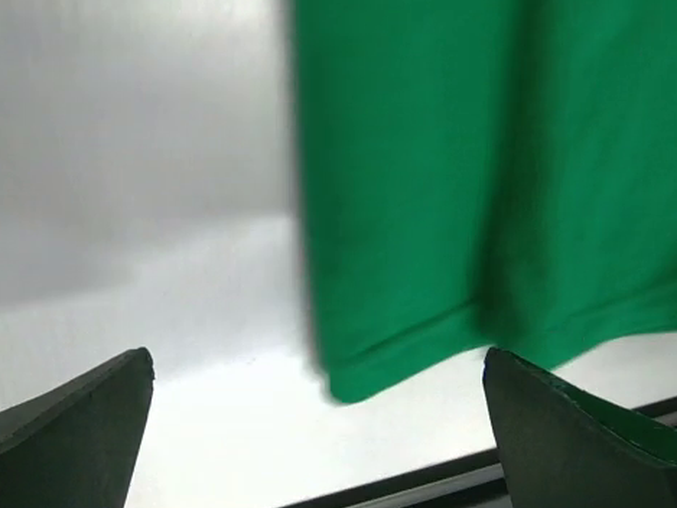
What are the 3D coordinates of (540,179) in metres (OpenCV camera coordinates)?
(0.070, -0.025, 0.201)

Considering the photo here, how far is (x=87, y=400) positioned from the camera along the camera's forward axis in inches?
4.21

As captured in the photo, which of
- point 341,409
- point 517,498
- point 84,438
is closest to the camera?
point 84,438

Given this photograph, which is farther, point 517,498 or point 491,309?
point 491,309

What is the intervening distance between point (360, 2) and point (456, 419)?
7.03 inches

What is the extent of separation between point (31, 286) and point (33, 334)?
1.6 centimetres

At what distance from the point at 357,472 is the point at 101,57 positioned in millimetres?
190

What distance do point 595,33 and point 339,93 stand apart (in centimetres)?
8.4

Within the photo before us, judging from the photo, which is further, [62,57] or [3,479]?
[62,57]

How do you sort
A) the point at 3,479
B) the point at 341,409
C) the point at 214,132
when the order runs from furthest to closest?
the point at 341,409
the point at 214,132
the point at 3,479

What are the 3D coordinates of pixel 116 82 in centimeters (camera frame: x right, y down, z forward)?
(-5.6, -4.3, 14.3)

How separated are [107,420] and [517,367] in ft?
0.298

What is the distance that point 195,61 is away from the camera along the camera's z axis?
0.486ft

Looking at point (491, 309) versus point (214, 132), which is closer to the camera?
point (214, 132)

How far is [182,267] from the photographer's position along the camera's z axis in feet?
0.562

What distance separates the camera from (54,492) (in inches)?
3.65

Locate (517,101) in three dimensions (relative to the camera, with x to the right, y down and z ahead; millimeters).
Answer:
(57, -49, 188)

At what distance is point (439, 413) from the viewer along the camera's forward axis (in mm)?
246

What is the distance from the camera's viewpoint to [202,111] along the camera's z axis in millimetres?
154

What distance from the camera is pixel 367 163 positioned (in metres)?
0.174

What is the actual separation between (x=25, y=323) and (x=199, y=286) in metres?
0.051

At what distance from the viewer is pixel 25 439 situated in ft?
0.276

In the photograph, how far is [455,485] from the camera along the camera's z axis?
0.281 m
